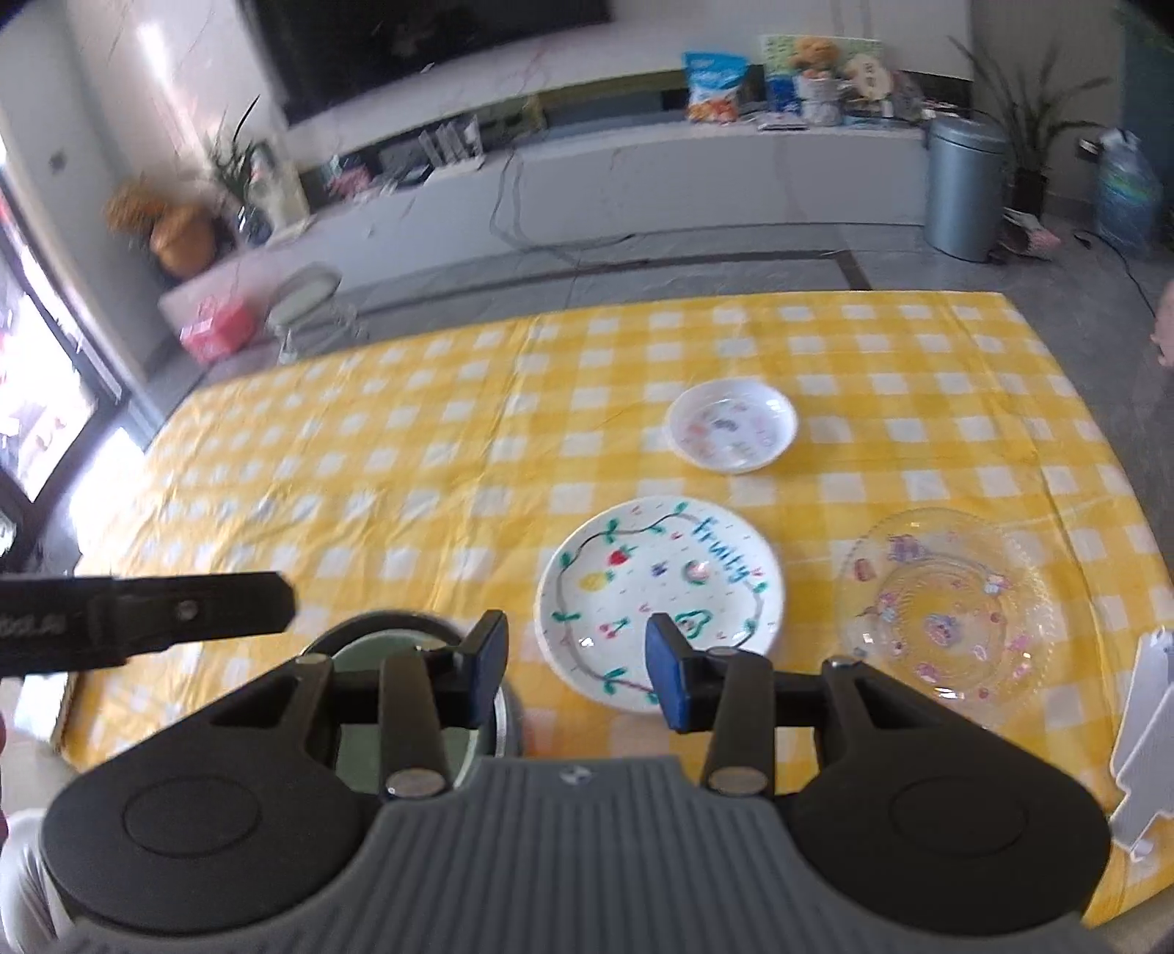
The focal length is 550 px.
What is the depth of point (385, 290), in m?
1.744
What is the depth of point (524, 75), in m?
1.395
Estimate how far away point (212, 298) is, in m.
1.844
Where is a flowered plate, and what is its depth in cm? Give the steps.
Location: (690, 561)
Endpoints: (544, 655), (764, 540)
Size in the image = √((764 − 544)² + (655 − 540)²) = 248 px
Actual size ≈ 14.9 cm
Depth = focal length × actual size / size in the image = 550 × 14.9 / 248 = 33.0 cm
